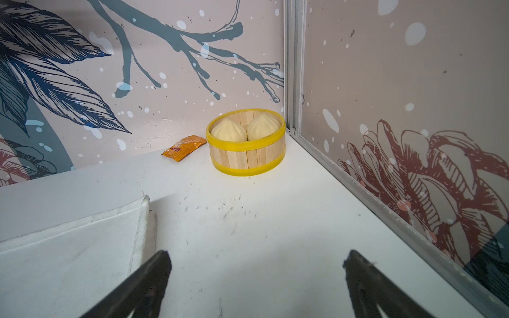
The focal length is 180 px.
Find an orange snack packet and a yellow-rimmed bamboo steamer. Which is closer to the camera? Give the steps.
Orange snack packet: at (189, 144), depth ~ 43.5 cm
Yellow-rimmed bamboo steamer: at (244, 158), depth ~ 32.2 cm
Comparison: 32.2 < 43.5
Answer: yellow-rimmed bamboo steamer
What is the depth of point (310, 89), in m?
0.469
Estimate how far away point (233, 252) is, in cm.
22.0
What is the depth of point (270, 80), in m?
0.528
